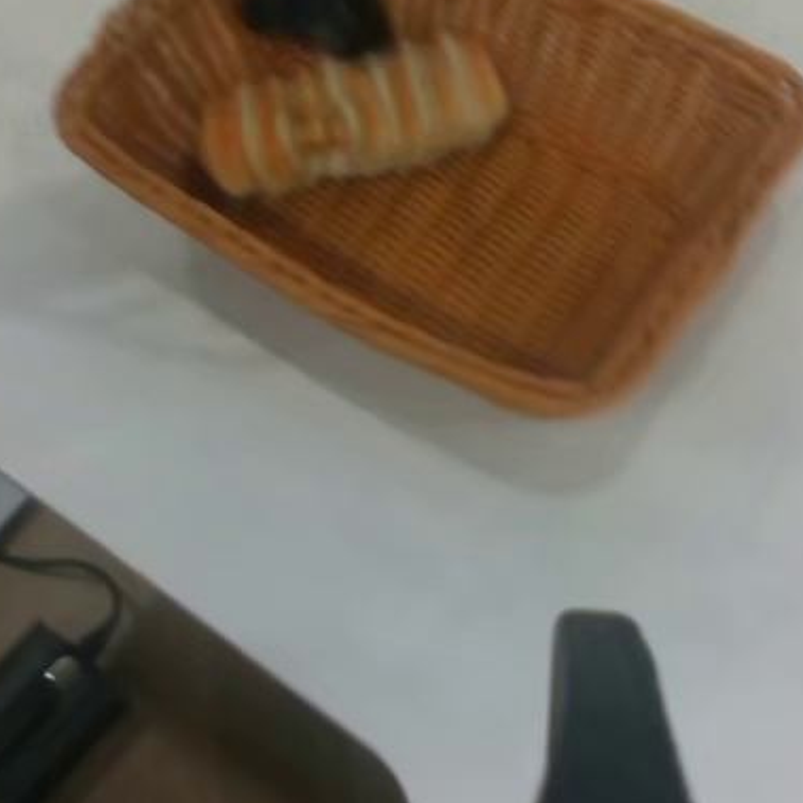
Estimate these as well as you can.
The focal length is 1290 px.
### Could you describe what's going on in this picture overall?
A brown woven basket sits on a white surface, holding a golden striped pastry or bread roll, with a dark gripper finger reaching in beside it. Another dark finger shows at the bottom edge. Past the table's edge at the lower left, there is a black object with a cable on a brownish area below.

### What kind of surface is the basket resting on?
A plain white tabletop

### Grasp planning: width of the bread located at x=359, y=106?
0.055 m

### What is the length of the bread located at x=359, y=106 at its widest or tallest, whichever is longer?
0.148 m

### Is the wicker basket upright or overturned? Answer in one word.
Upright

